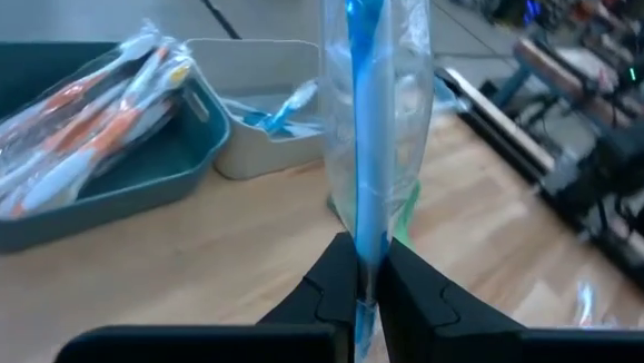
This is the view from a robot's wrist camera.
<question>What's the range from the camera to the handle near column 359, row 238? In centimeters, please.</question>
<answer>8.8 cm</answer>
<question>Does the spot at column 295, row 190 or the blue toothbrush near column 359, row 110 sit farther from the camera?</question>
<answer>the spot at column 295, row 190</answer>
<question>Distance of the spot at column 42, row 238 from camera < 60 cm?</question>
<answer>yes</answer>
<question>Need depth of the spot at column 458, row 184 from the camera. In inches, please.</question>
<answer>22.9 in</answer>
